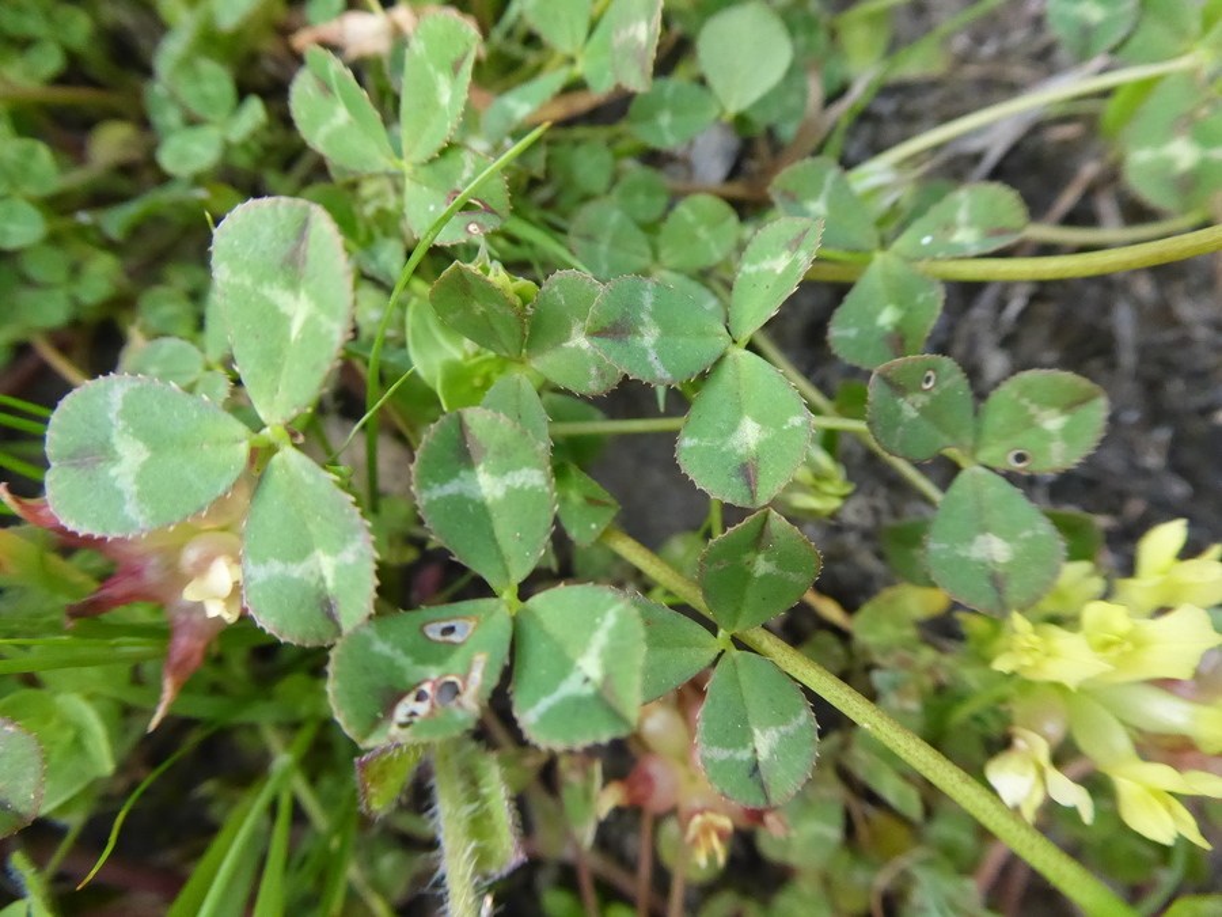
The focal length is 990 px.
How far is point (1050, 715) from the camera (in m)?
0.079
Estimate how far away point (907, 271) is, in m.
0.083
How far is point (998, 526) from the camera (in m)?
0.075
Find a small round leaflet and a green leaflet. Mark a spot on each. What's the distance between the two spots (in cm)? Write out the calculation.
Small round leaflet: at (139, 455), depth ≈ 6.5 cm
Green leaflet: at (283, 300), depth ≈ 6.4 cm
Difference in the image plane ≈ 1.4 cm
Depth difference = 6.5 - 6.4 = 0.1 cm
Distance = √(difference in the image plane² + depth difference²) = √(1.4² + 0.1²) = 1.4 cm
